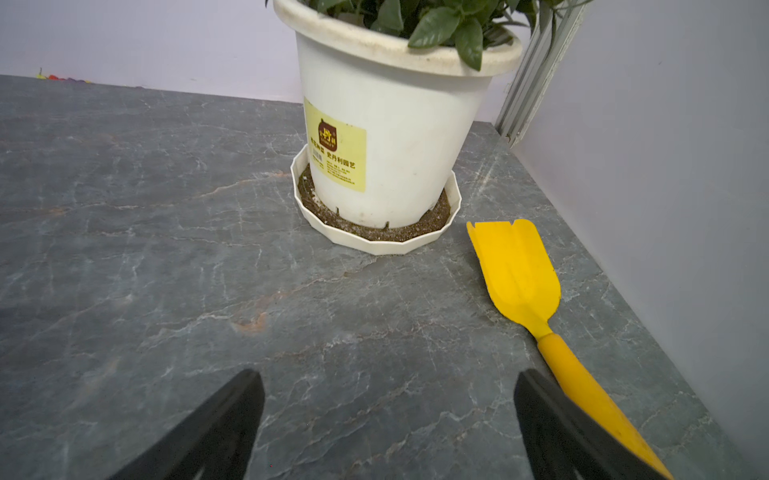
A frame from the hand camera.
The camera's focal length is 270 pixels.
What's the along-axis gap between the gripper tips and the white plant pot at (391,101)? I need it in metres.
About 0.108 metres

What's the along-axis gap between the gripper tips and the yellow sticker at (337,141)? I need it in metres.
About 0.130 metres

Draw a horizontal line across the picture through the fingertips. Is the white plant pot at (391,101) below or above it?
Above

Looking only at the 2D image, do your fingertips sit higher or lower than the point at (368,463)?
Higher

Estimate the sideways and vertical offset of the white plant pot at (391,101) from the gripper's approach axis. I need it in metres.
Right 0.002 metres and up 0.083 metres

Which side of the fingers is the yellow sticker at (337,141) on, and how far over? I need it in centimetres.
Left 3.4 centimetres

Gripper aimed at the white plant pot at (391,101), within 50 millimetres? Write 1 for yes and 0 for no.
0

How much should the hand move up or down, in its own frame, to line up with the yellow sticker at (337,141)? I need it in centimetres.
Up 5.9 centimetres

